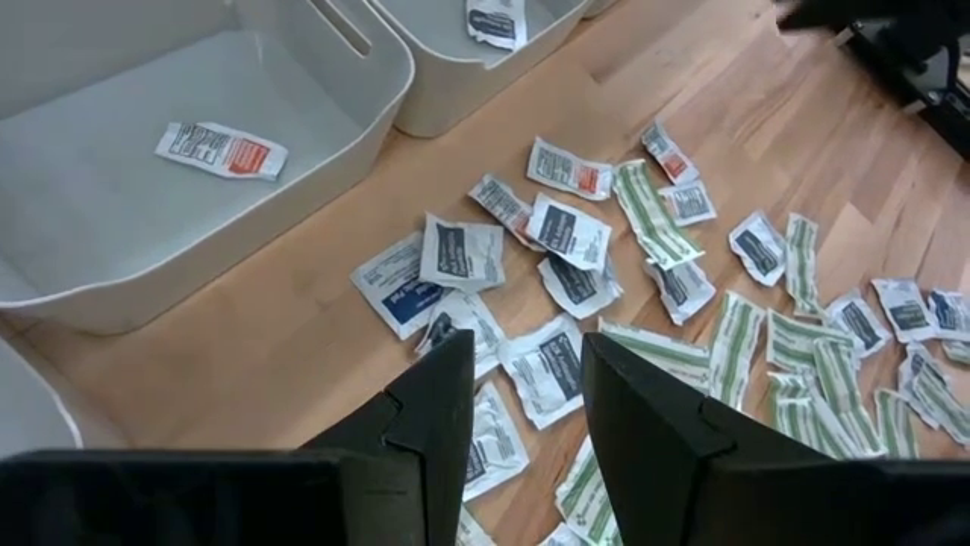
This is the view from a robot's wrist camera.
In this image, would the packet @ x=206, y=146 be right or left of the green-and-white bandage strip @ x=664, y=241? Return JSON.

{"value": "left"}

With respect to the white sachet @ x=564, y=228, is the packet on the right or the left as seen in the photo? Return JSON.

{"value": "left"}

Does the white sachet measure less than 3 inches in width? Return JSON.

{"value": true}

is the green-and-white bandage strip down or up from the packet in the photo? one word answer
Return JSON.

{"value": "down"}

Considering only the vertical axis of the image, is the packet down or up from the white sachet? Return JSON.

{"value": "up"}

